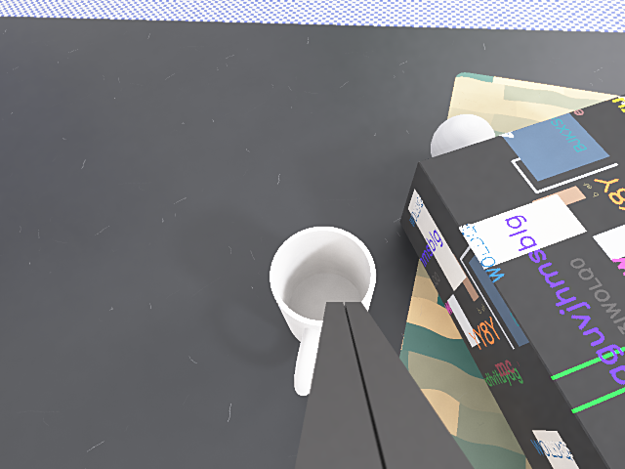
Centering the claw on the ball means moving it 0.111 metres right and 0.071 metres up.
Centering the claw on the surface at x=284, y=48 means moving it 0.050 metres left and 0.178 metres up.
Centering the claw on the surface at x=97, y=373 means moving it 0.182 metres left and 0.112 metres down.
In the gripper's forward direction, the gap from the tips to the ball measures 0.199 metres.
